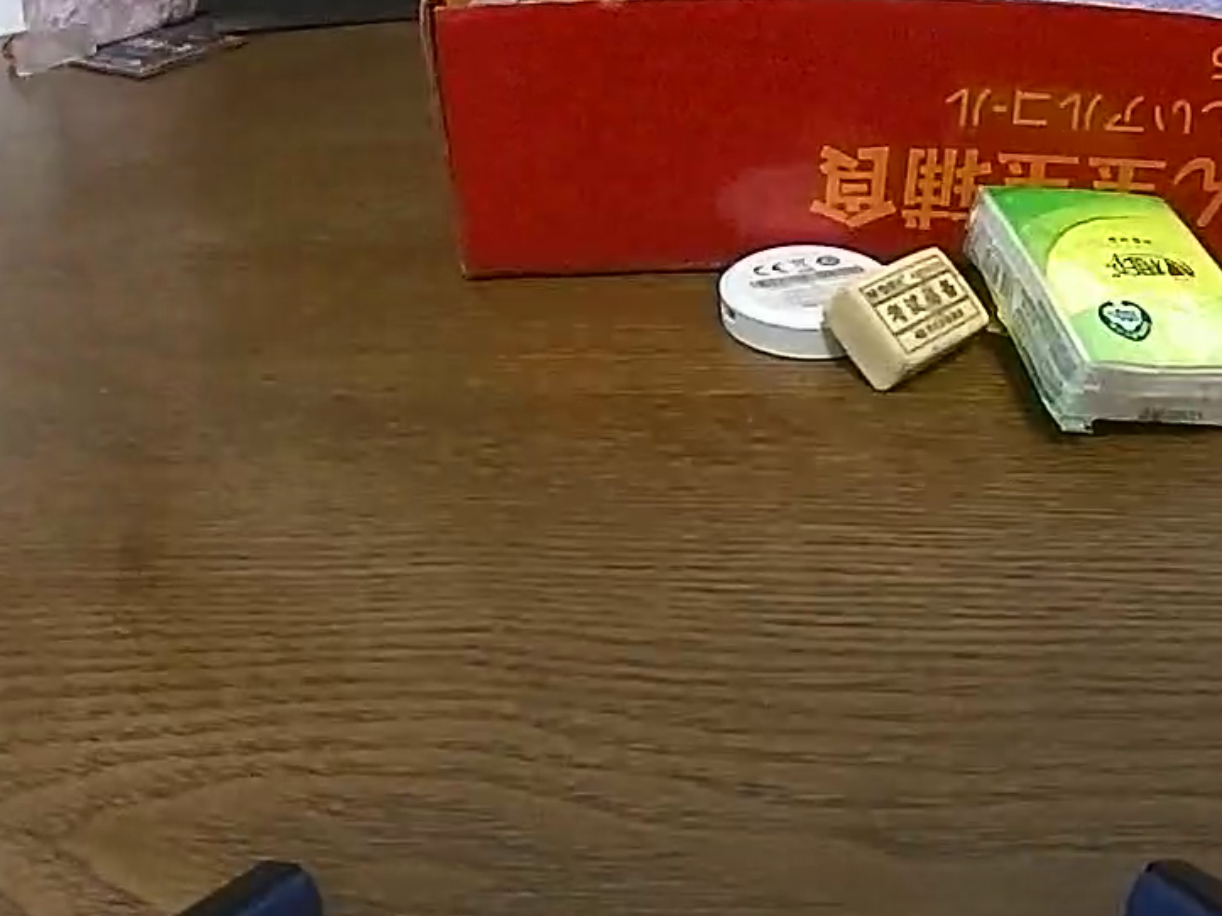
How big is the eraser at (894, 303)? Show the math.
Real span ≈ 2.5 cm
Edges: (869, 267), (937, 364)
Apparent span = √((937 − 869)² + (364 − 267)²) = 118 px
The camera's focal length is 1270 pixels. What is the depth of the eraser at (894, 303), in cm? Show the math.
Depth = focal length × real span ÷ apparent span = 1270 × 2.5 ÷ 118 = 26.9 cm
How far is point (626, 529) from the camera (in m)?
0.223
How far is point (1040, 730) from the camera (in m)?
0.184
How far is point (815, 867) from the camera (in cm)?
16.5
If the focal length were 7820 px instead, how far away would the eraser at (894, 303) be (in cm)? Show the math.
Depth = focal length × real span ÷ apparent span = 7820 × 2.5 ÷ 118 = 165.7 cm
